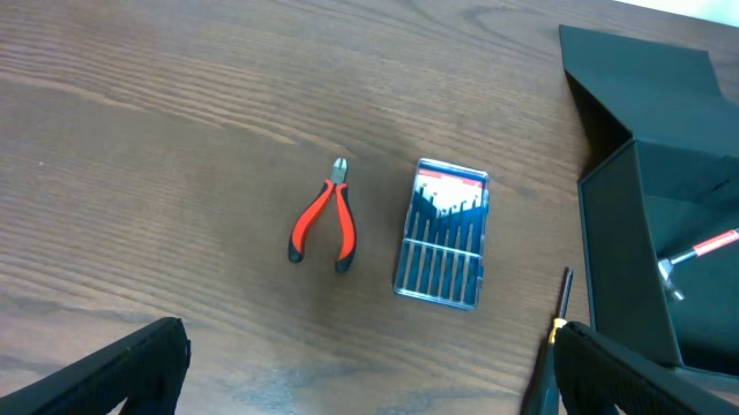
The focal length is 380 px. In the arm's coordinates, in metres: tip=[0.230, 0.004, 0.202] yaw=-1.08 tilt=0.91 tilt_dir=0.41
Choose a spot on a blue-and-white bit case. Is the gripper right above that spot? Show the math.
Blue-and-white bit case: at (445, 235)
Where the gripper would land: (340, 373)
Gap right in the picture ≈ 0.087 m
Gap up in the picture ≈ 0.114 m
Picture right, in the arm's axes = (cos(yaw), sin(yaw)) = (cos(-1.08), sin(-1.08)) = (0.471, -0.882)
Picture up, in the arm's axes = (-sin(yaw), cos(yaw)) = (0.882, 0.471)
Move = gap right × picture right + gap up × picture up = 0.087 × (0.471, -0.882) + 0.114 × (0.882, 0.471) = (0.142, -0.023) m
New position = tip + move = (0.230, 0.004) + (0.142, -0.023) = (0.372, -0.019) m
Distance to move = √(0.142² + (-0.023)²) = 0.144 m
Lined up (within 0.02 m)? 0.144 ≥ 0.02, so no
